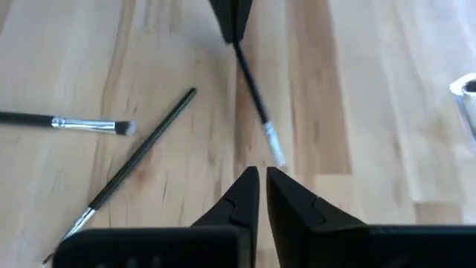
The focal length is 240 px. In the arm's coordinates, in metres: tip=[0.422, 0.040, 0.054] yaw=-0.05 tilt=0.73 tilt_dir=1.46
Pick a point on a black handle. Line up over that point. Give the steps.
Black handle: pixel (27, 119)
Where the gripper would land: (251, 193)
Error right in the image ≈ -0.153 m
Error up in the image ≈ 0.044 m
Image right, in the arm's axes = (cos(yaw), sin(yaw)) = (cos(-0.05), sin(-0.05)) = (0.999, -0.050)
Image up, in the arm's axes = (-sin(yaw), cos(yaw)) = (0.050, 0.999)
Move = error right × image right + error up × image up = -0.153 × (0.999, -0.050) + 0.044 × (0.050, 0.999) = (-0.151, 0.052) m
New position = tip + move = (0.422, 0.040) + (-0.151, 0.052) = (0.271, 0.092) m
Length of the move = √((-0.151)² + 0.052²) = 0.160 m
Lined up before moving (within 0.02 m)? 0.160 ≥ 0.02, so no
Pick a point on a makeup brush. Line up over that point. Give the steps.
Makeup brush: pixel (121, 127)
Where the gripper would land: (251, 193)
Error right in the image ≈ -0.090 m
Error up in the image ≈ 0.042 m
Image right, in the arm's axes = (cos(yaw), sin(yaw)) = (cos(-0.05), sin(-0.05)) = (0.999, -0.050)
Image up, in the arm's axes = (-sin(yaw), cos(yaw)) = (0.050, 0.999)
Move = error right × image right + error up × image up = -0.090 × (0.999, -0.050) + 0.042 × (0.050, 0.999) = (-0.088, 0.046) m
New position = tip + move = (0.422, 0.040) + (-0.088, 0.046) = (0.334, 0.086) m
Length of the move = √((-0.088)² + 0.046²) = 0.099 m
Lined up before moving (within 0.02 m)? 0.099 ≥ 0.02, so no
